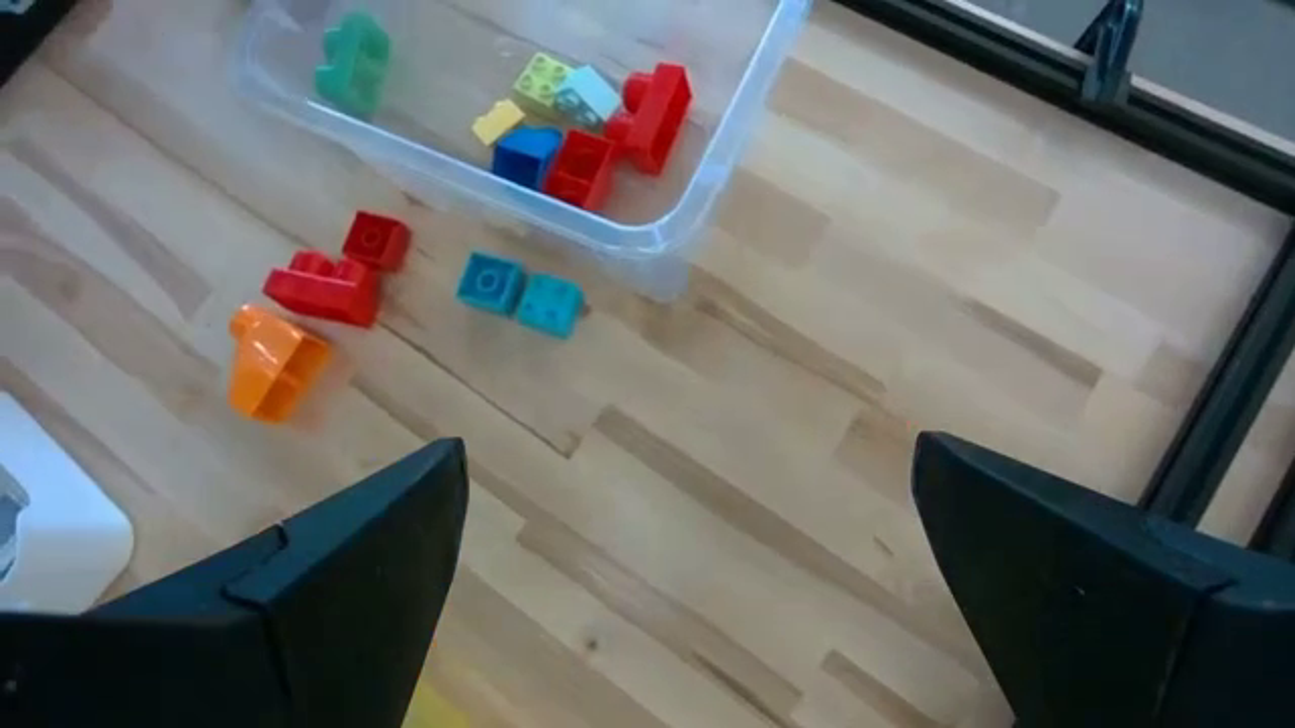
Question: If the arm must grab whichever item is horizontally nearer the left edge of the image, which does it take, the green block @ (349, 77) or the small teal block @ (551, 306)?
Answer: the green block

Question: If a cloth is pulled across the picture starting from the left edge, which gets covered first: the small teal block @ (551, 306) or the green block @ (349, 77)?
Answer: the green block

Question: A caption banner slides in from one edge of the photo. From which edge, bottom or top, must it come to cover the small teal block @ (551, 306) before the green block @ (349, 77)?
Answer: bottom

